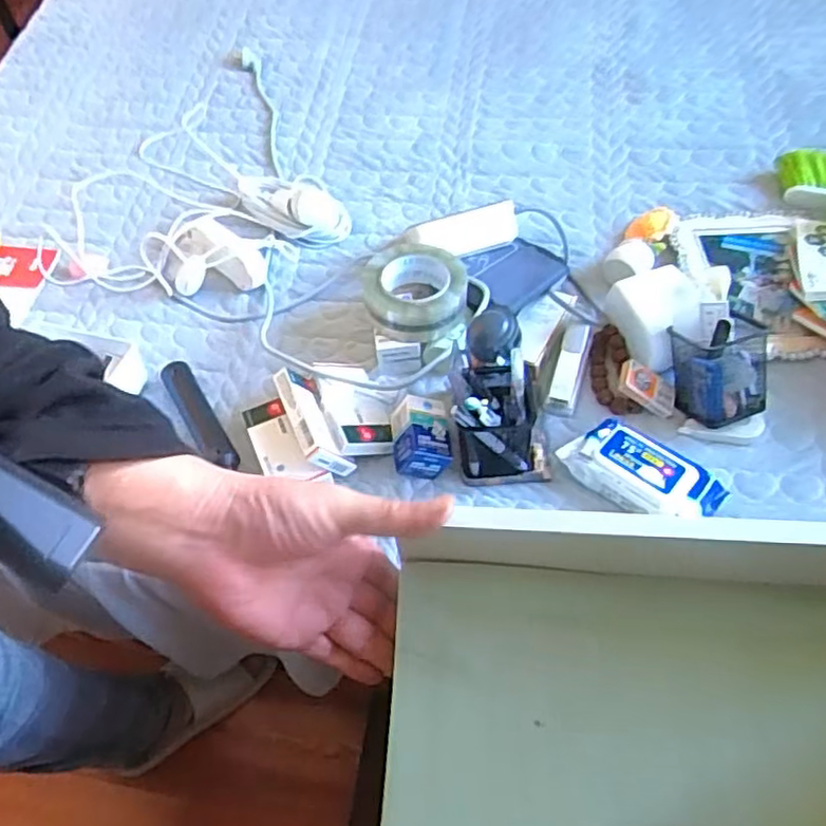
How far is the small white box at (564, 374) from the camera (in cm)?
80.8
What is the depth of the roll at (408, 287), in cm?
83.6
